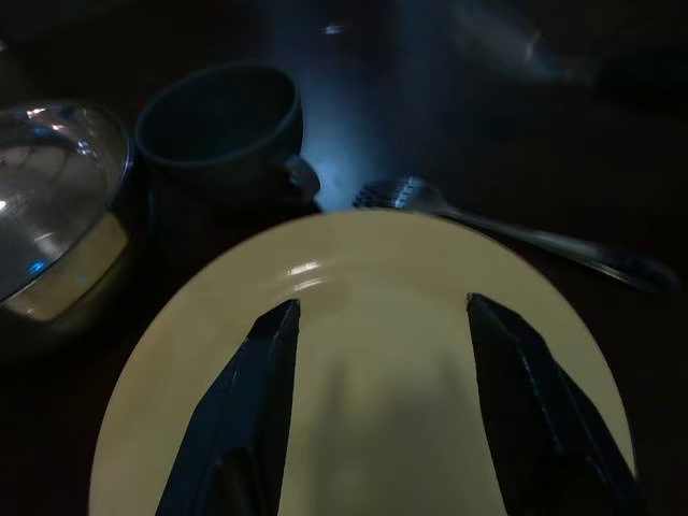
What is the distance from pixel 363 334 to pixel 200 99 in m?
0.180

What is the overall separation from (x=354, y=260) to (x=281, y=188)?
0.057 metres

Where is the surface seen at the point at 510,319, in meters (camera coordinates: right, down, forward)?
(0.033, 0.013, 0.090)

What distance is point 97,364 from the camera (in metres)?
0.223

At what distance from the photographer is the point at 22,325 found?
7.18 inches

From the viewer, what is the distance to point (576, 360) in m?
0.179

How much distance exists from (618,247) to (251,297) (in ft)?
0.613

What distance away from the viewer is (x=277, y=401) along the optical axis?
0.082 metres

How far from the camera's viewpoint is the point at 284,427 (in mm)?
88

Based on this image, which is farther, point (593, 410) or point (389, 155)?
point (389, 155)

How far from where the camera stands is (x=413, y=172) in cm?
27.7

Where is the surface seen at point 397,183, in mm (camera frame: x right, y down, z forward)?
(29, -43, 267)

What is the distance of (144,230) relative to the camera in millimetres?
228

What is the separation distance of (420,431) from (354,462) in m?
0.030

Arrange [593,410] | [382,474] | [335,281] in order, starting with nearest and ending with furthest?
[593,410]
[382,474]
[335,281]

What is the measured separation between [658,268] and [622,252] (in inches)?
0.64

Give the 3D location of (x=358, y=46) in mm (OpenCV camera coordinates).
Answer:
(8, -184, 389)

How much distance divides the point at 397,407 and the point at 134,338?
0.142 metres

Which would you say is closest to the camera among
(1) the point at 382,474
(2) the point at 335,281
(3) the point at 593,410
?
(3) the point at 593,410

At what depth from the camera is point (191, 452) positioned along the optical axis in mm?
65

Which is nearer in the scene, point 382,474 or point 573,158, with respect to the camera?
point 382,474

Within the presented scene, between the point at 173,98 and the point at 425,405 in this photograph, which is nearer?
the point at 425,405

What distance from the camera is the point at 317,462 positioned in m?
0.182
